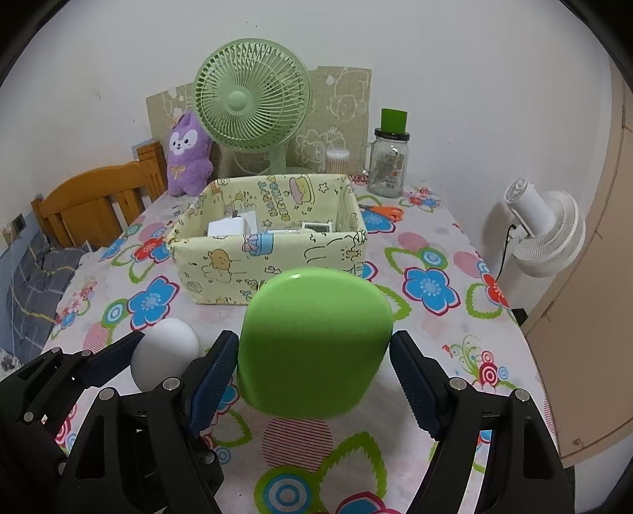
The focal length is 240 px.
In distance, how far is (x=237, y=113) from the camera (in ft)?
1.036

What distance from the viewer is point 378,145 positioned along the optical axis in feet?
1.401

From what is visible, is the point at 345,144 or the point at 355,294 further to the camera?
the point at 345,144

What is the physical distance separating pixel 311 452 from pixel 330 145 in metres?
0.607

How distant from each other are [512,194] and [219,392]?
2.414ft

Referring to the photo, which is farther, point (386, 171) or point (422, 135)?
point (422, 135)

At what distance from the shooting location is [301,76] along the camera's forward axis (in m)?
0.280

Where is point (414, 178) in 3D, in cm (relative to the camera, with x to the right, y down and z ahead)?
(26.9, -24.7, 58.3)

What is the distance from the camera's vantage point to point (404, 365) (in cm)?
9.5

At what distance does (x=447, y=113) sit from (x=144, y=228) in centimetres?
77.0

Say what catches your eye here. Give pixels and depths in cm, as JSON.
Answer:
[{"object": "yellow cartoon-print box", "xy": [269, 253], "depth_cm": 21.4}, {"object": "green rounded case", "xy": [316, 344], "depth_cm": 11.8}]

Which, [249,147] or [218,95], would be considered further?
[249,147]

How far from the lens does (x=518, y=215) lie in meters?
0.472

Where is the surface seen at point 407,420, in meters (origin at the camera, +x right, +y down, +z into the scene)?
(0.081, 0.131, 0.173)

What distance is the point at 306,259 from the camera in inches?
8.68

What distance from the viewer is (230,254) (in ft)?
0.695

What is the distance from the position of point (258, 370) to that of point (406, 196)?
0.495 m

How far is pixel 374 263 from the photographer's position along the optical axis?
327 millimetres
